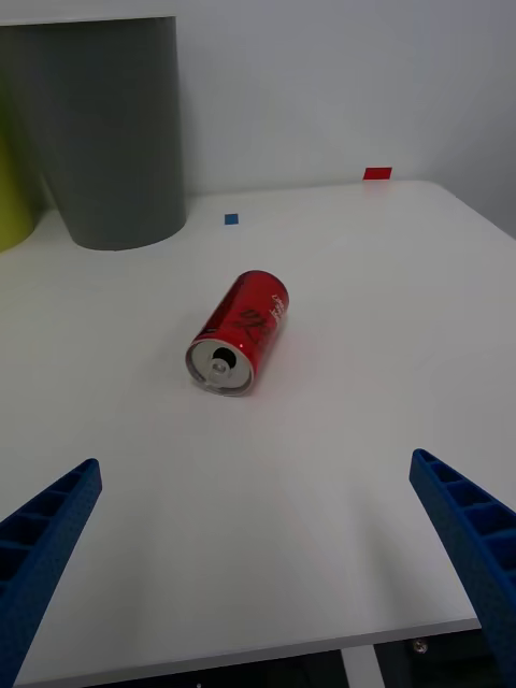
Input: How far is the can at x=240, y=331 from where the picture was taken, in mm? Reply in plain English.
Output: The distance between the lens and the can at x=240, y=331 is 299 millimeters.
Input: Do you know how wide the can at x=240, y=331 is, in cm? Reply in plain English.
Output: The true width of the can at x=240, y=331 is 5.2 centimeters.
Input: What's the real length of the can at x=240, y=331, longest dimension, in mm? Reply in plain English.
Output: Physically, the can at x=240, y=331 is about 111 millimeters in length.
